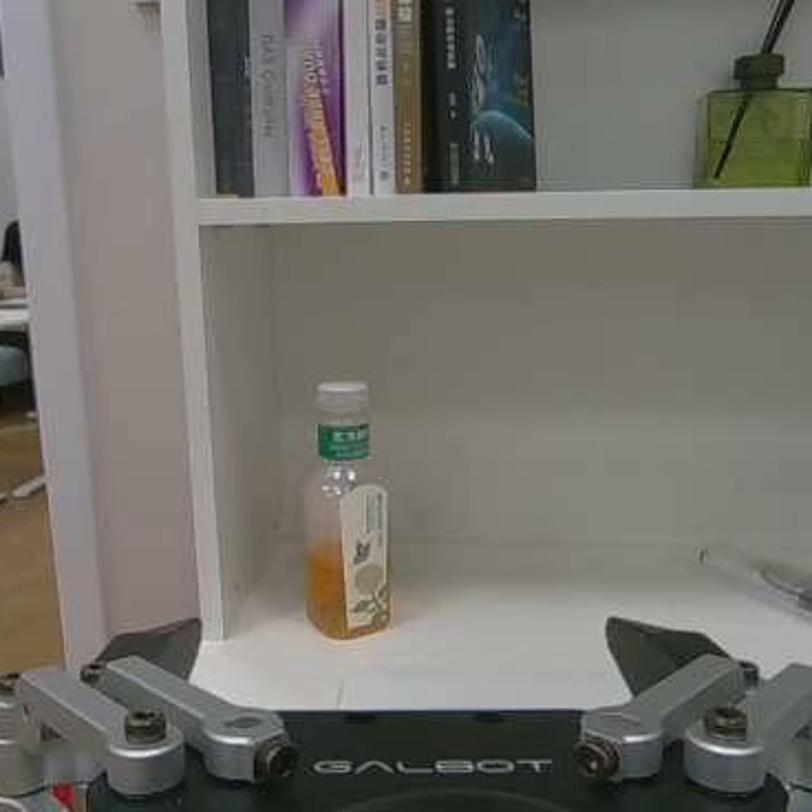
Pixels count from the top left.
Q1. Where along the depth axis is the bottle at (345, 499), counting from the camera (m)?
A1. 0.672 m

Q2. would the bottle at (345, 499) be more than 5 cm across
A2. yes

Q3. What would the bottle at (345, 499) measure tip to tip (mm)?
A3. 206 mm

